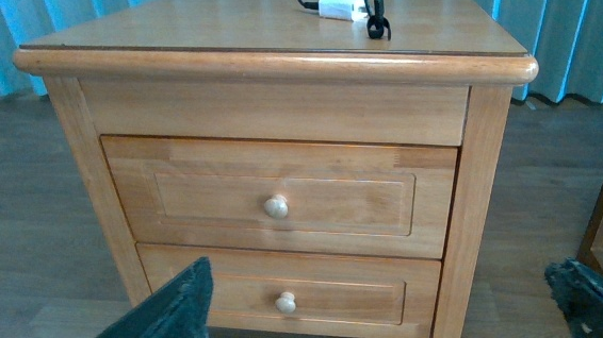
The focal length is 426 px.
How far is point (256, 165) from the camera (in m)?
0.44
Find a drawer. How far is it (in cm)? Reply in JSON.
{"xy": [278, 200], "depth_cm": 44.7}
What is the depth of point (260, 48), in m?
0.38
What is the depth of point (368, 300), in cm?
53.0
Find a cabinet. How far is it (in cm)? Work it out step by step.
Location: (276, 125)
Edge pixels: (46, 84), (489, 199)
Apparent span = sqrt((489 - 46)^2 + (199 - 84)^2) = 458 px
Physical span: about 45.6 cm
Distance from the camera = focal length * physical span / apparent span = 426 * 45.6 / 458 = 42.4 cm
